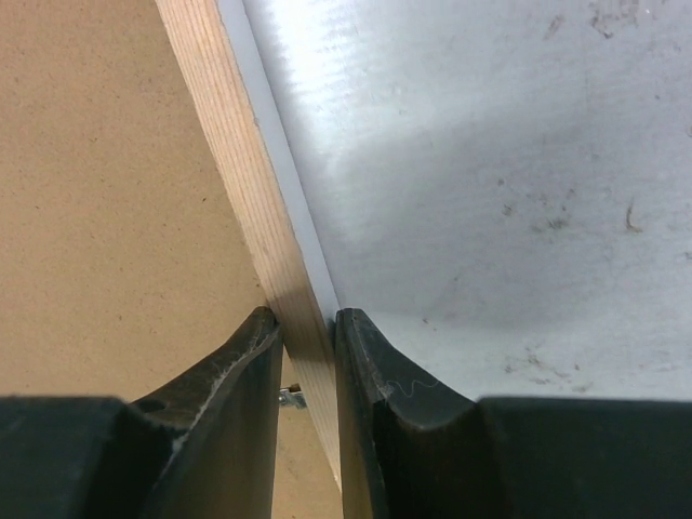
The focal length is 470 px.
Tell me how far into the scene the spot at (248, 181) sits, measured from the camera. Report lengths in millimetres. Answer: 131mm
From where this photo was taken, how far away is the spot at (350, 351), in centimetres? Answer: 10.6cm
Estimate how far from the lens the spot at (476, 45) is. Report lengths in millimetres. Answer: 124mm
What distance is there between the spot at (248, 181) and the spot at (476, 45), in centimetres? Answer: 7.0cm
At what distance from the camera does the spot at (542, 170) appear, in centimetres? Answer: 13.5cm
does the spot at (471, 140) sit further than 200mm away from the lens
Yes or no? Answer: no
